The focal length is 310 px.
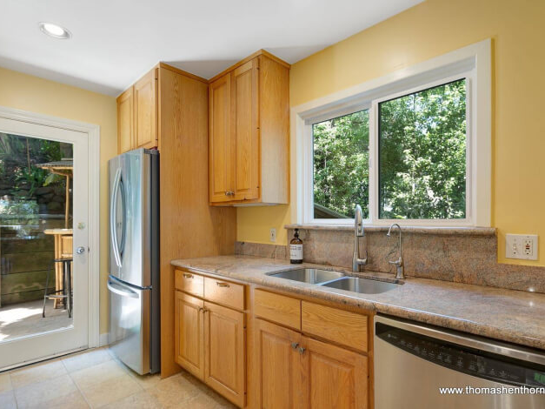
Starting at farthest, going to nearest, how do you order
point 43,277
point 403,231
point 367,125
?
point 43,277
point 367,125
point 403,231

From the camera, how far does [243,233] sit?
283 cm

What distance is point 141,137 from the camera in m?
2.66

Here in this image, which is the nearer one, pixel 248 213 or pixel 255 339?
pixel 255 339

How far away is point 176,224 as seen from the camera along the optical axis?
8.16 ft

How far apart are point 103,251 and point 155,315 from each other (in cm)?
103

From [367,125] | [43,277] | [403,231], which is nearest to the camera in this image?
[403,231]

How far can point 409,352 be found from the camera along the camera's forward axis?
1083 mm

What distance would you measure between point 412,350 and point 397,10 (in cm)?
181

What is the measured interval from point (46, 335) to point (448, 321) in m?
3.14

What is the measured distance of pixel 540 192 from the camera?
4.36 feet

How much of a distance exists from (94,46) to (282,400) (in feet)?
8.47

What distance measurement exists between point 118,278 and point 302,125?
1995mm

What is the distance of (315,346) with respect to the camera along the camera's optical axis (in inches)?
56.0

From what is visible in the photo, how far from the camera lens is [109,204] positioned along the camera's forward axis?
2974 millimetres

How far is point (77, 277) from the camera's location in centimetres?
288

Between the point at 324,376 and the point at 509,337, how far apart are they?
78 centimetres

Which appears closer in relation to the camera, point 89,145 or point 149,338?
point 149,338

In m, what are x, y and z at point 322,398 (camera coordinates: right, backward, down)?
(0.23, -1.39, 0.88)

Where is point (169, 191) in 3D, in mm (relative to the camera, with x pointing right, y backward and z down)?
(-803, -2451, -99)

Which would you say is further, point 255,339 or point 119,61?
point 119,61

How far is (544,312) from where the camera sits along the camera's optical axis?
1.04 m

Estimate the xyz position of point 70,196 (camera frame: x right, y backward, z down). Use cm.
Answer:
(-183, -286, -8)
